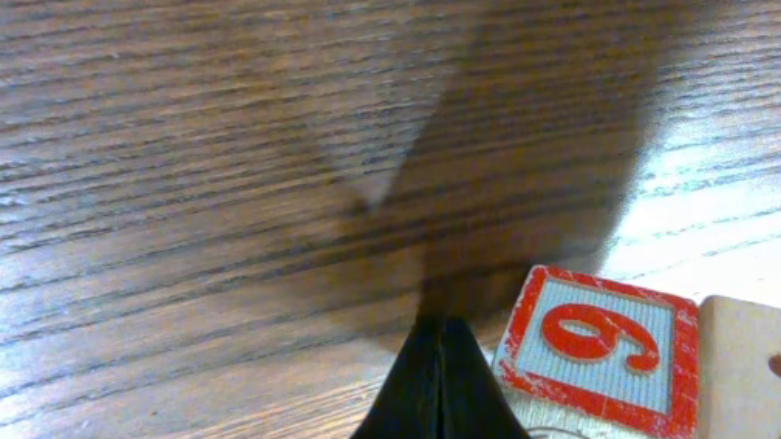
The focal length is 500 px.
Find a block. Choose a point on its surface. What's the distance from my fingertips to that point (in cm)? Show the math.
Where the fingertips would meet: at (442, 344), depth ≈ 9.5 cm
Block: at (594, 359), depth ≈ 7.9 cm
Ahead = object depth − fingertip depth = 7.9 − 9.5 = -1.6 cm
Right of the fingertips ≈ 2.4 cm
Down from the fingertips ≈ -0.3 cm
Total distance = √(ahead² + right² + down²) = √((-1.6)² + 2.4² + (-0.3)²) = 2.9 cm
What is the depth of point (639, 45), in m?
0.085
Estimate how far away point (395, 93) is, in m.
0.073
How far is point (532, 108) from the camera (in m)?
0.083
